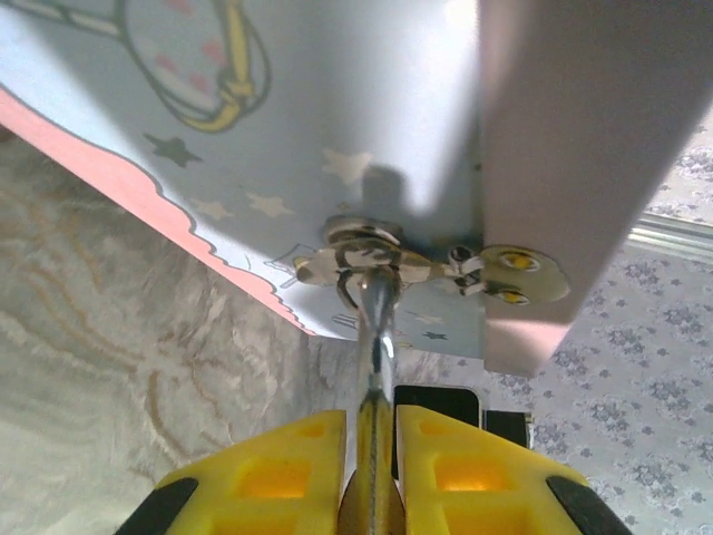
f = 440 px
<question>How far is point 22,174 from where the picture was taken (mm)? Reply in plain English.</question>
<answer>The depth of point 22,174 is 81 mm.</answer>
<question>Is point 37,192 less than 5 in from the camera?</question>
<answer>Yep</answer>
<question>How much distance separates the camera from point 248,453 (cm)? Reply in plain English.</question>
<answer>Point 248,453 sits 7 cm from the camera.</answer>
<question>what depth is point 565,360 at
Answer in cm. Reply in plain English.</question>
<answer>From the lens, point 565,360 is about 65 cm away.</answer>
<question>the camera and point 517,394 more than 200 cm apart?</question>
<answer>Nope</answer>
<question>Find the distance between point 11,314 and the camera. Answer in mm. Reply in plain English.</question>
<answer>Point 11,314 has a depth from the camera of 86 mm.</answer>
